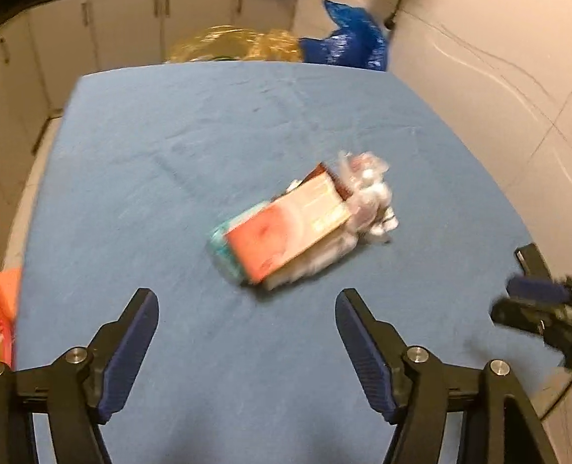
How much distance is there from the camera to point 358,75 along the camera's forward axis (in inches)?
23.47

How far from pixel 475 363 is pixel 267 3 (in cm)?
167.1

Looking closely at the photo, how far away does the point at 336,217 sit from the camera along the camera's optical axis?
25.8 centimetres

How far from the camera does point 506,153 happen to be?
1.734 feet

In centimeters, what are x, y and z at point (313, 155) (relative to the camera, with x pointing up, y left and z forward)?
(9.9, -3.7, 39.0)

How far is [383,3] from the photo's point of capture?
74.4 cm

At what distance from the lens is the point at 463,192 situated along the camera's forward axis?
1.395ft

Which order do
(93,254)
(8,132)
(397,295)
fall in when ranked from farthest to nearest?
(8,132) > (397,295) > (93,254)

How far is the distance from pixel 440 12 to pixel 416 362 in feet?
2.811

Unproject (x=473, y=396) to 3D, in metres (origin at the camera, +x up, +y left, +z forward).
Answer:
(-0.047, -0.055, 0.066)

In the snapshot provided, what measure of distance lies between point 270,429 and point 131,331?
0.547 ft

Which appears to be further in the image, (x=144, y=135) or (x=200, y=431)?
(x=144, y=135)

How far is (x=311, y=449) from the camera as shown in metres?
0.191

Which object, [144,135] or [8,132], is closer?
[144,135]

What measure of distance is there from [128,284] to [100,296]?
0.029m

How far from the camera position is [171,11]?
1.130 m

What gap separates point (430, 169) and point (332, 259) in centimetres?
27.0

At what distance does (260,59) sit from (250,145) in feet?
2.068

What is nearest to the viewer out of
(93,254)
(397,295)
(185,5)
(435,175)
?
(93,254)

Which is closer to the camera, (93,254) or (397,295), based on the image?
(93,254)

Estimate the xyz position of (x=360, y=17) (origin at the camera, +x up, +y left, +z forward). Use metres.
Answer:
(0.700, -0.272, 0.810)

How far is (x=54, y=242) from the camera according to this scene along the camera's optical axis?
23.6 centimetres

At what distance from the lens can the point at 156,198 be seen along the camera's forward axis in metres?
0.296
